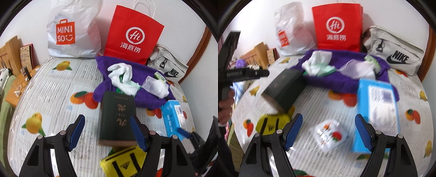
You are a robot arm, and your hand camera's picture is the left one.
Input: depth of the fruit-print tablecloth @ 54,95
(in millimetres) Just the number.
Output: 215
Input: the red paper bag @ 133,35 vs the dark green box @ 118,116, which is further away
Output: red paper bag
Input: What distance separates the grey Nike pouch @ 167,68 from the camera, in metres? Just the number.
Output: 0.374
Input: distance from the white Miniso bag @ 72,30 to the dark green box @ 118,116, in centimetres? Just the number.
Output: 29.9
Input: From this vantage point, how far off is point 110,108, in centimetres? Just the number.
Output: 17.0
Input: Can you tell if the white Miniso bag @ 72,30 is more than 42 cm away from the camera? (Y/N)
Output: N
